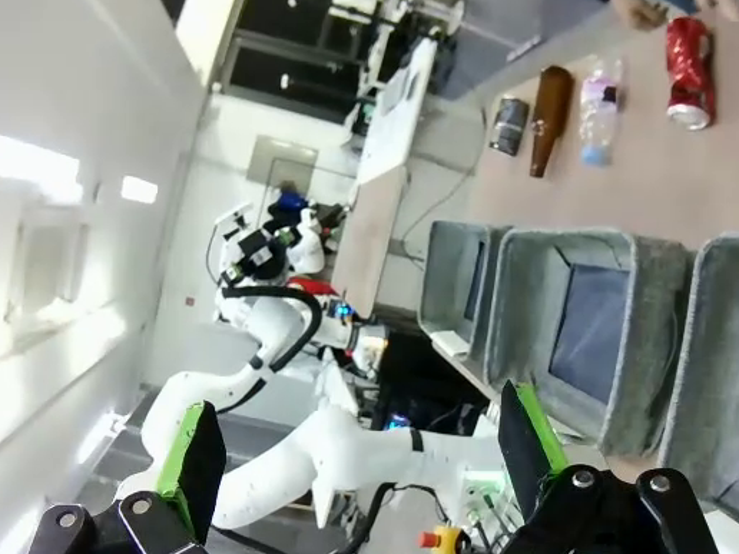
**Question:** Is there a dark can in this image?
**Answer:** Yes

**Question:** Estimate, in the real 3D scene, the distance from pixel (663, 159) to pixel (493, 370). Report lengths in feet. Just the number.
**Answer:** 1.2

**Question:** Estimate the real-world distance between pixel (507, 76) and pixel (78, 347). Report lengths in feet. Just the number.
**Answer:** 11.0

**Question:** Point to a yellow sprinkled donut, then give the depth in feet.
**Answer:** Not in this picture

